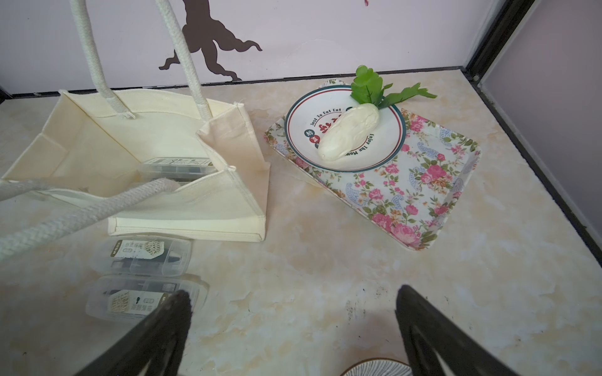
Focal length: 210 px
To reach the floral tray seen at <406, 195>, which way would the bag seen at <105, 131> need to slide across the image, right or left?
Answer:
right
For grasp planning: is the width of the white radish less than 10 cm? Reply YES or NO.
Answer:
YES
If you start at the floral tray seen at <406, 195> and move toward the bag seen at <105, 131> in the picture, do you go down or up?
Answer:
up
The bag seen at <105, 131> is where the white radish has to end up. Which way does it move, left or right?
Answer:
left
Compared with the floral tray seen at <406, 195>, is the plate seen at <323, 105> down or up in the picture?
Answer:
up
Seen from the wrist camera, is moving the plate seen at <323, 105> toward the bag seen at <105, 131> a move to the right or to the left?
Answer:
left
On screen, must the floral tray seen at <406, 195> move down or up to reach the white radish?
Answer:
up
